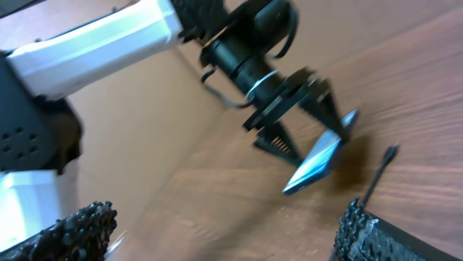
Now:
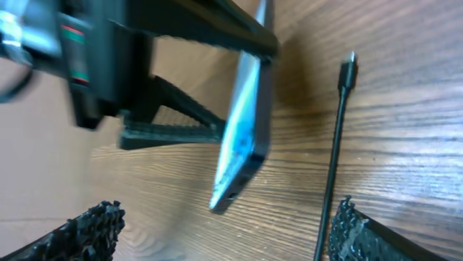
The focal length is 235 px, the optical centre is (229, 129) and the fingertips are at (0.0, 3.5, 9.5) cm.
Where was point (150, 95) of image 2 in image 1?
[273, 130]
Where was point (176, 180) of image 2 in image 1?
[249, 198]
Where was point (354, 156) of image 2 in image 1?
[381, 195]
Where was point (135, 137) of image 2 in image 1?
[264, 145]
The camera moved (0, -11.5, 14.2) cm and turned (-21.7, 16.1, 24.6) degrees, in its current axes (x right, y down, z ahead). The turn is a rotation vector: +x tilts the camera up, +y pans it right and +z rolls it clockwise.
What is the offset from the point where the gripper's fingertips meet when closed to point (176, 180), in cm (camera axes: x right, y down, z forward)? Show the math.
In image 1: (249, 198)
Lens distortion: small
Corrected for the turn = (249, 198) rotated by (21.7, -16.1, -24.6) degrees = (192, 109)
Parallax in y = 109 - 180 = -71 px
Pixels from centre = 109 - 129 = -20 px
Depth = (focal length * move down - pixels from centre * move ahead) / parallax = (235 * (-11.5) - (-20) * 14.2) / (-71) = (-2702.5 - (-284)) / (-71) = -2418.5 / (-71) = 34.1 cm
Right of the camera = (x - centre x) * depth / focal length = (176 - 229) * 34.1 / 235 = -7.7 cm
Down from the camera = (y - centre y) * depth / focal length = (180 - 129) * 34.1 / 235 = 7.4 cm
From the fingertips = (right, down, depth) - fingertips = (-7.7, 7.4, 34.1) - (0.0, 3.5, 9.5) = (-7.7, 3.9, 24.6) cm
If I closed now, would that point be between the fingertips? no
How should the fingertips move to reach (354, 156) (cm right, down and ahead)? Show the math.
In image 1: (381, 195)
Lens distortion: small
Corrected for the turn = (381, 195) rotated by (21.7, -16.1, -24.6) degrees = (296, 56)
Parallax in y = 56 - 156 = -100 px
Pixels from centre = 56 - 129 = -73 px
Depth = (focal length * move down - pixels from centre * move ahead) / parallax = (235 * (-11.5) - (-73) * 14.2) / (-100) = (-2702.5 - (-1036.6)) / (-100) = -1665.9 / (-100) = 16.7 cm
Right of the camera = (x - centre x) * depth / focal length = (354 - 229) * 16.7 / 235 = 8.9 cm
Down from the camera = (y - centre y) * depth / focal length = (156 - 129) * 16.7 / 235 = 1.9 cm
From the fingertips = (right, down, depth) - fingertips = (8.9, 1.9, 16.7) - (0.0, 3.5, 9.5) = (8.9, -1.6, 7.2) cm
If I closed now, would that point be between the fingertips? no
